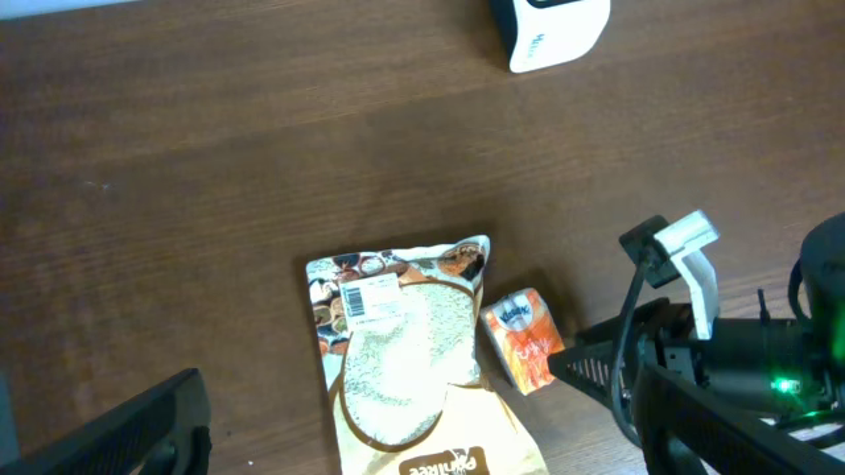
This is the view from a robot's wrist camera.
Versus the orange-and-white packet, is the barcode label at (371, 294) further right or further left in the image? left
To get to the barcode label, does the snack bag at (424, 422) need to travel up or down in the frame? up
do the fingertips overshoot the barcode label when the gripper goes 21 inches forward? yep
